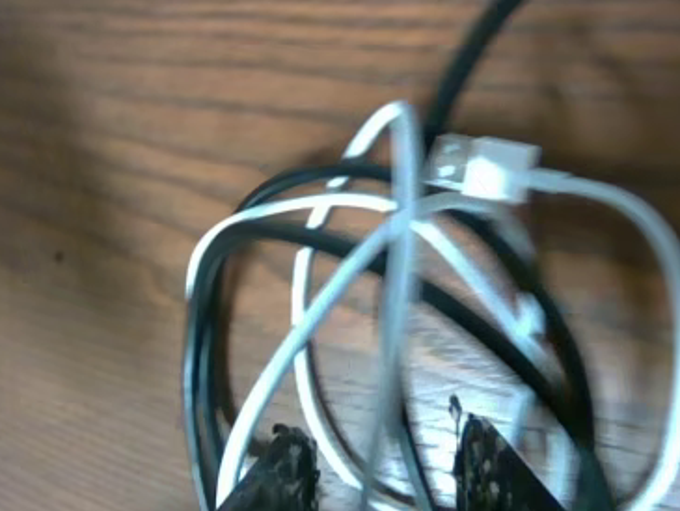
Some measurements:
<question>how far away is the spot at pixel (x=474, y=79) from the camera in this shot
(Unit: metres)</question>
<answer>0.144 m</answer>
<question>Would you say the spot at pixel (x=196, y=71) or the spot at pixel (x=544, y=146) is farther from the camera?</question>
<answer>The spot at pixel (x=196, y=71)</answer>
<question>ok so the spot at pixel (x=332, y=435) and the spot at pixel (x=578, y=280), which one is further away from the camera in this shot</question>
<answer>The spot at pixel (x=332, y=435)</answer>
